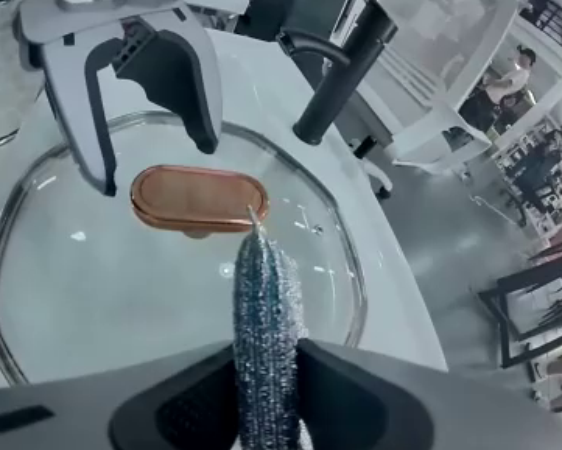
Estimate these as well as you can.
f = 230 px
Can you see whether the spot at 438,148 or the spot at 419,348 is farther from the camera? It would be the spot at 438,148.
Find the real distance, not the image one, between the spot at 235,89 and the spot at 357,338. About 365 millimeters.
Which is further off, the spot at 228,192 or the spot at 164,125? the spot at 164,125
